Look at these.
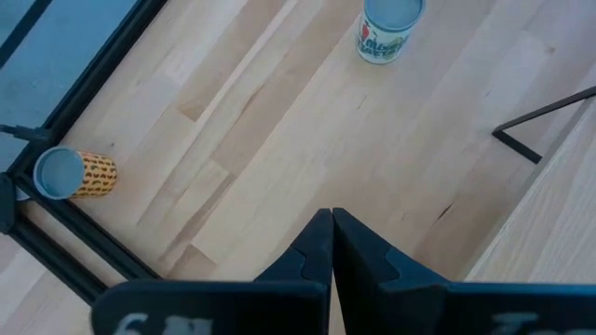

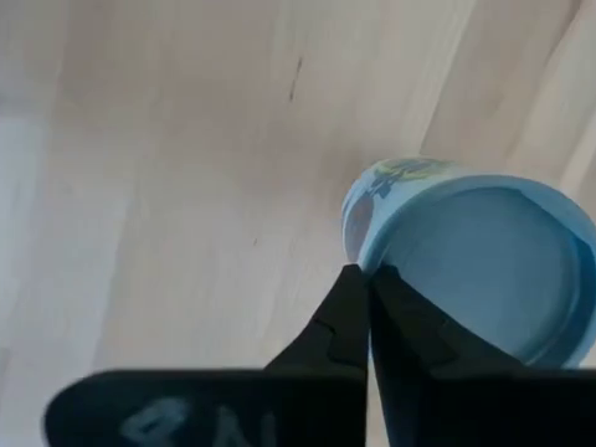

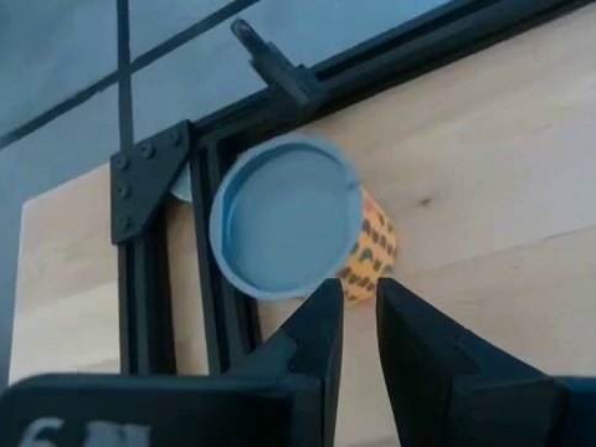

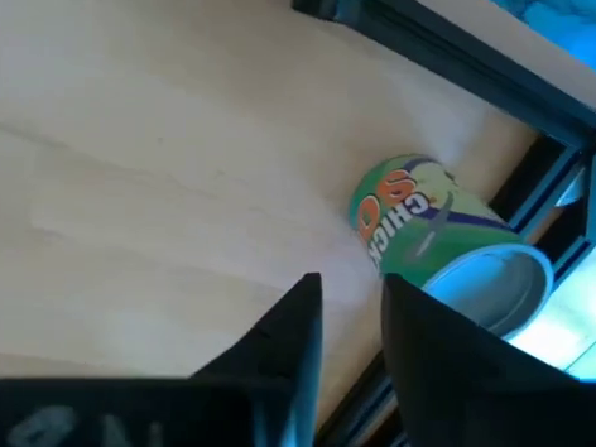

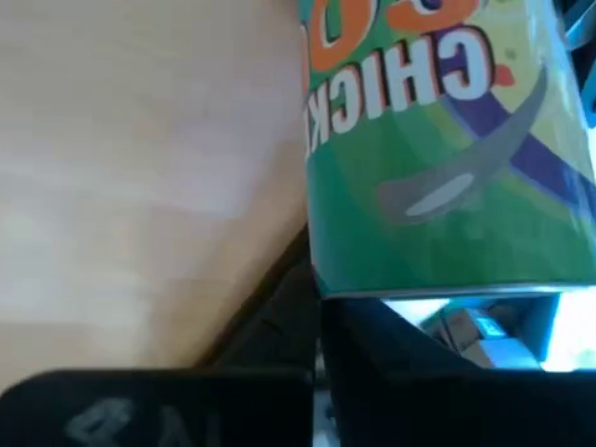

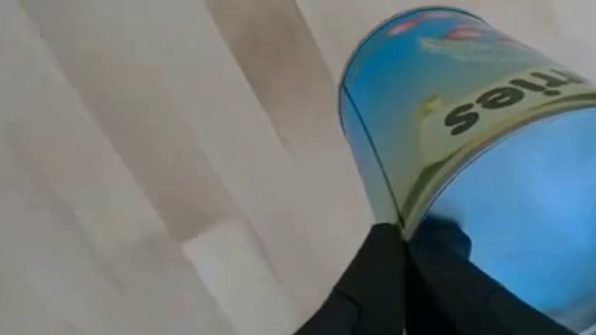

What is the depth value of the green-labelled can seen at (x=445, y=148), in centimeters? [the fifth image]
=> Roughly 7.1 cm from the viewpoint.
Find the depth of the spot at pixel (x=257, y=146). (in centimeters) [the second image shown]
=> It's about 21.2 cm away.
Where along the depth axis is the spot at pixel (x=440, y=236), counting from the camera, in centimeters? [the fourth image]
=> Approximately 16.4 cm.
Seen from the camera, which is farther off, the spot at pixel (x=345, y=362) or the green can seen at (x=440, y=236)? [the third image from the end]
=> That would be the spot at pixel (x=345, y=362).
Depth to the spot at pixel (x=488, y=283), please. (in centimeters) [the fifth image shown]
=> I'd estimate 6.7 cm.
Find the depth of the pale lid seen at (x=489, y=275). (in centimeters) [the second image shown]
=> Its depth is about 11.7 cm.
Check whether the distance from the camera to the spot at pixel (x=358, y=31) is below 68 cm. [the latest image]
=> yes
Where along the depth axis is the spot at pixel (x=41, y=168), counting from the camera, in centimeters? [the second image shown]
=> Roughly 21.8 cm from the viewpoint.
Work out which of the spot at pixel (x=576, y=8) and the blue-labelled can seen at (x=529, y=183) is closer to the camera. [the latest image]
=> The blue-labelled can seen at (x=529, y=183) is closer.
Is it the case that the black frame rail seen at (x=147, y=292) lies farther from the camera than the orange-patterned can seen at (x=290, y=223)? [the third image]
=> yes
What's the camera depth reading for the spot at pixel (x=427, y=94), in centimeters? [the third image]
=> 20.3 cm, roughly.
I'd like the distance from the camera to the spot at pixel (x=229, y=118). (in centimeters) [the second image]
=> Roughly 21.0 cm from the viewpoint.
